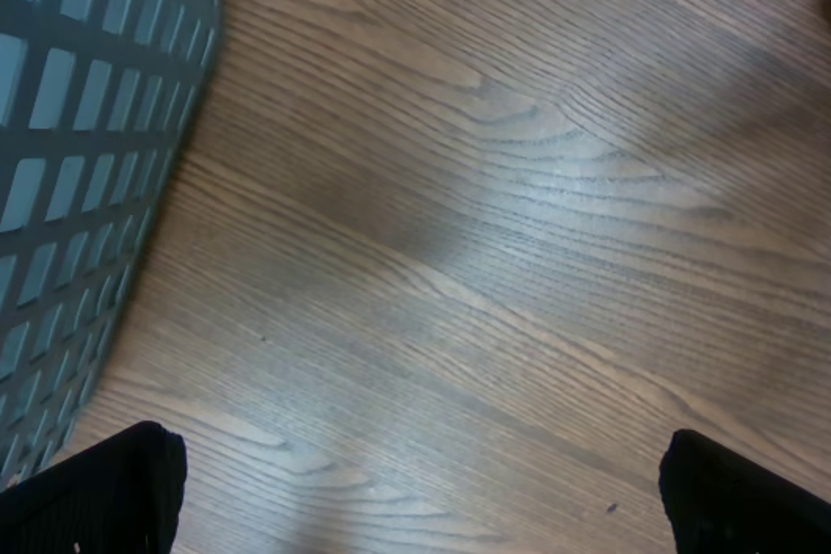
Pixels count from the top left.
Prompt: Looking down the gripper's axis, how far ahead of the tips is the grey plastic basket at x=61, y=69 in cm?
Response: about 10 cm

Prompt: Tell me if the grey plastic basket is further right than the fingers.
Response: nope

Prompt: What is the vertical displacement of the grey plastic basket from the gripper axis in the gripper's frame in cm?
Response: up by 6 cm

